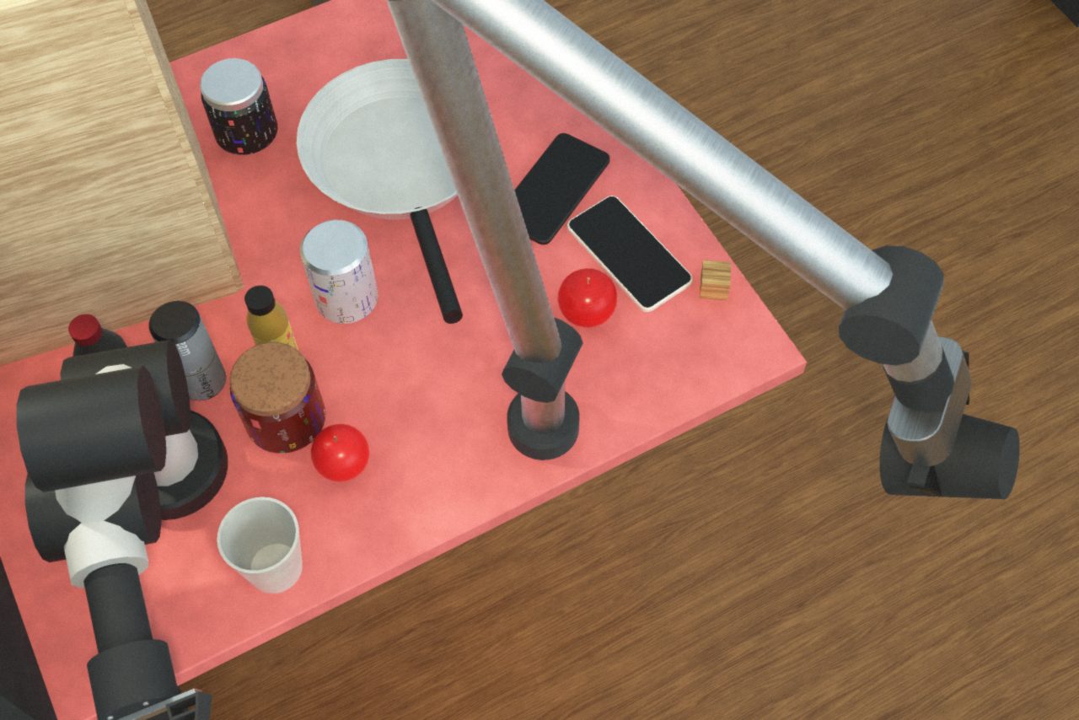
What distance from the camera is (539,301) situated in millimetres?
1193

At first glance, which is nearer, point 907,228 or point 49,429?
point 49,429

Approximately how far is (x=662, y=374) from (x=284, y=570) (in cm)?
47.1

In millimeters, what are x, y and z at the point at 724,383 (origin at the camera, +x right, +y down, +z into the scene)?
(208, 26, 1460)

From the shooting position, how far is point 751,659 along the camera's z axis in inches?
88.89

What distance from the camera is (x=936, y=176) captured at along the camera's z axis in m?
2.77

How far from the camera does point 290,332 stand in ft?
4.66

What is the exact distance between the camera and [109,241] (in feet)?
4.49

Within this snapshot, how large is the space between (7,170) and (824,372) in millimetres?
1693

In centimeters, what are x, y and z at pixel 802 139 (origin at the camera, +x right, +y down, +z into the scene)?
(57.1, -47.8, 281.6)

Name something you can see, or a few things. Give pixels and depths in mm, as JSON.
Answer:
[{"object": "block", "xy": [715, 280], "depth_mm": 1489}, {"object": "jar", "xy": [238, 106], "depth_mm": 1545}]

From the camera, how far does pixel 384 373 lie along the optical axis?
147.0 centimetres

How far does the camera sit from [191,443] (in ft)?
4.46

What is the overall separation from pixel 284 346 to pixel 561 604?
108.5cm

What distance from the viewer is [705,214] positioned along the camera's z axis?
8.928ft

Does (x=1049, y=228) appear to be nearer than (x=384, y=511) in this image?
No

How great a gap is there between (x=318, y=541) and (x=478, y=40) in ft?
2.36

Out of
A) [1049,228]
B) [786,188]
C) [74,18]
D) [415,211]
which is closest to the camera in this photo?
[786,188]
